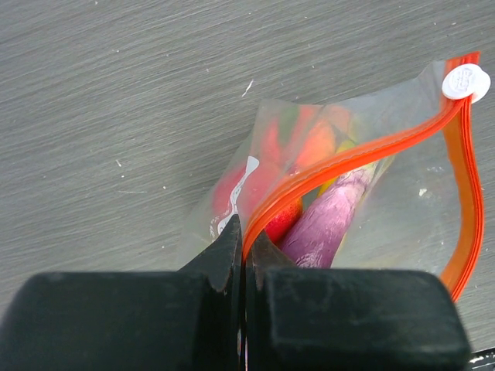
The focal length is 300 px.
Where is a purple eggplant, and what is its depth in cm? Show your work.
Location: (312, 243)
Edges: (313, 202), (351, 221)
Apparent span = √((351 - 313)² + (221 - 202)²) = 42 px
Real span ≈ 3.1 cm
Depth = focal length · real span / apparent span = 300 · 3.1 / 42 = 22.1 cm
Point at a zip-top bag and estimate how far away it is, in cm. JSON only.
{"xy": [377, 185], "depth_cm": 35.5}
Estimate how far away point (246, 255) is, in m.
0.10
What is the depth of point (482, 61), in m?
0.35
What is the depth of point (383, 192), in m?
0.35
